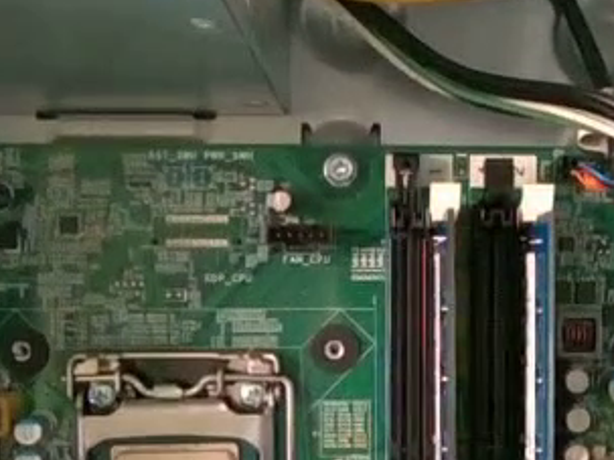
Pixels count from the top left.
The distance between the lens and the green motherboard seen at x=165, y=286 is 199 mm.
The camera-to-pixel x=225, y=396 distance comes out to 195 mm.
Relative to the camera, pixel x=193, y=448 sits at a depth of 191 mm.
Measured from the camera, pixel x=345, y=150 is 198 mm away.
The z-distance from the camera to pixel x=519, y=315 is 181 mm.
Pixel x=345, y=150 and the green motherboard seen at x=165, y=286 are 55 mm apart.
